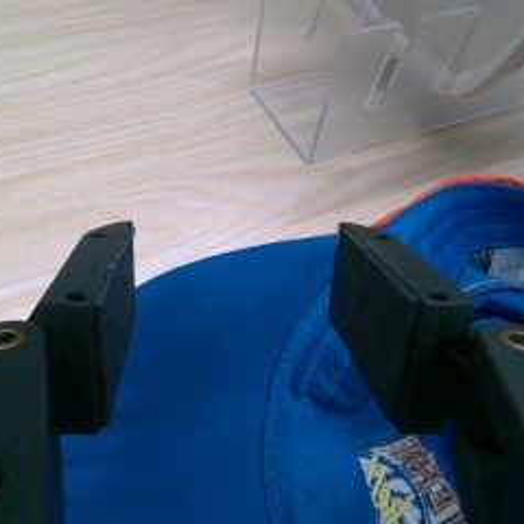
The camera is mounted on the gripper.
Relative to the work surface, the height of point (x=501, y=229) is 31 millimetres.
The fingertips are 79 millimetres off the work surface.
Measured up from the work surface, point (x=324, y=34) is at 28 millimetres.
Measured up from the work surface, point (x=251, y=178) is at 0 millimetres.
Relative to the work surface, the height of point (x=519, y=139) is 0 millimetres.
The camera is 164 millimetres above the work surface.
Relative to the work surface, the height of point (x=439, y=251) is 37 millimetres.
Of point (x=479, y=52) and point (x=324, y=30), point (x=479, y=52) is higher.
